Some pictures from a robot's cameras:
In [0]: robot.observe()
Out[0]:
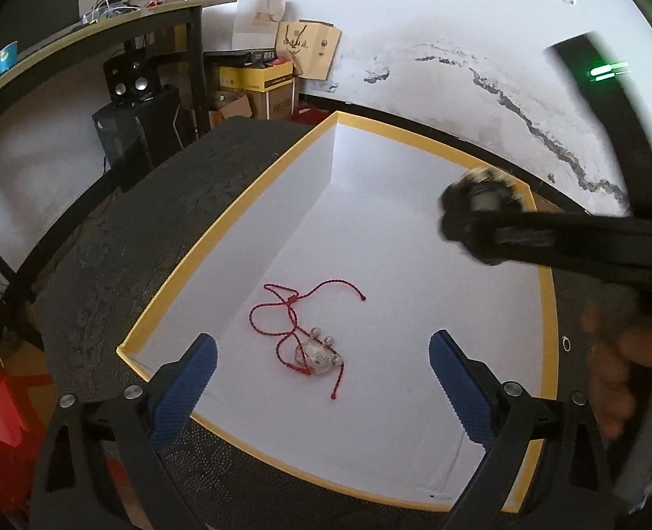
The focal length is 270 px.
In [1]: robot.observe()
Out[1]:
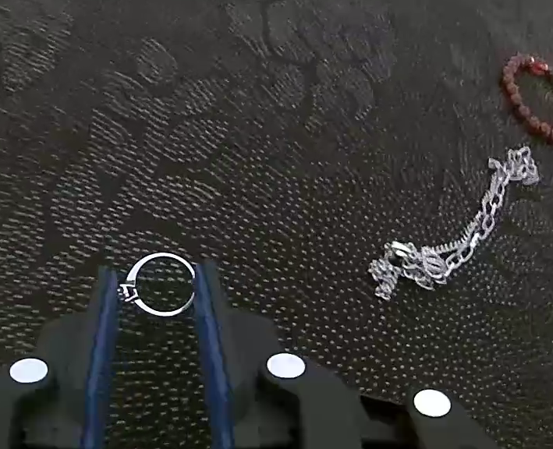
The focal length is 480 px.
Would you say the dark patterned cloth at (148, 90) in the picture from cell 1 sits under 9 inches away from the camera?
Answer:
Yep.
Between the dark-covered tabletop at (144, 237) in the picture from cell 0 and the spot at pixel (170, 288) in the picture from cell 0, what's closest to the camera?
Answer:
The spot at pixel (170, 288) in the picture from cell 0, it seems.
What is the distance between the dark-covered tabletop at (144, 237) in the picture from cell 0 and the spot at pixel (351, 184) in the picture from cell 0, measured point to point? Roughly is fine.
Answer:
Straight line: 11 inches.
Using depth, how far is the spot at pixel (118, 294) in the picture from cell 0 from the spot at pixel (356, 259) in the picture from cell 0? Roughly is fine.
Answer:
I'd say 10 inches.
